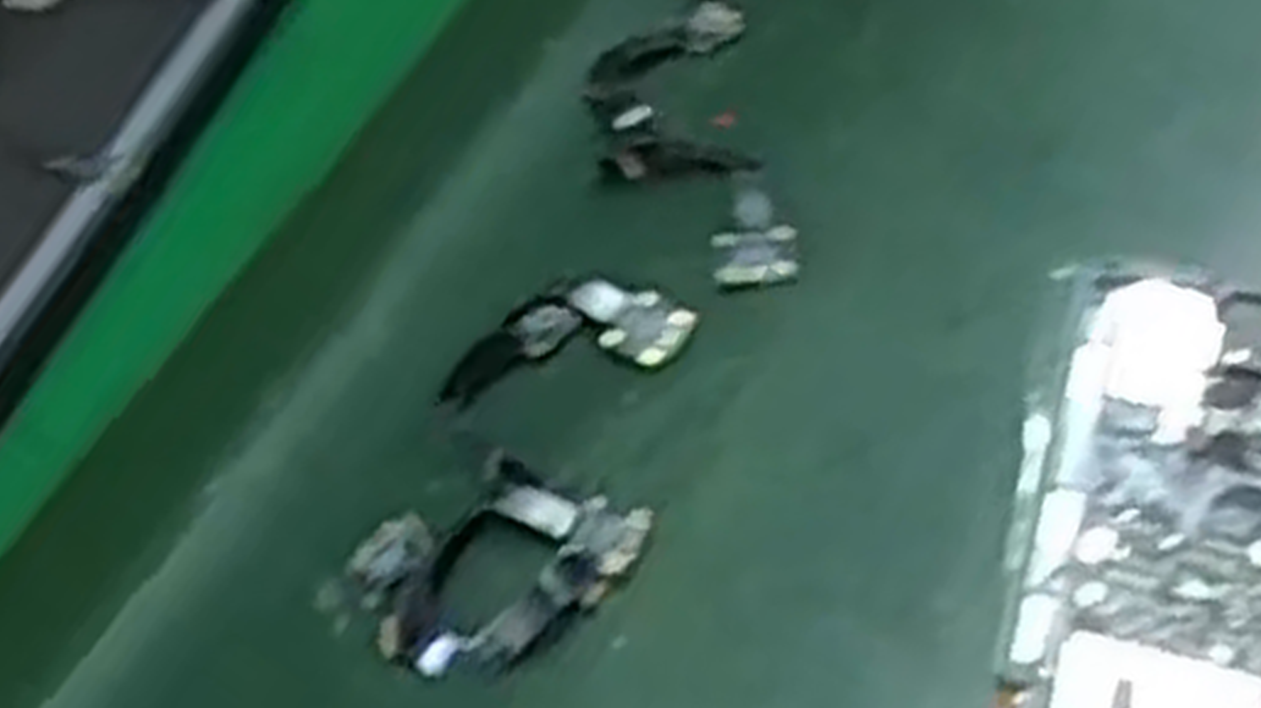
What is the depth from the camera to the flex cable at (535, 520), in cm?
47.8
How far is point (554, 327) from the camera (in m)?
0.517
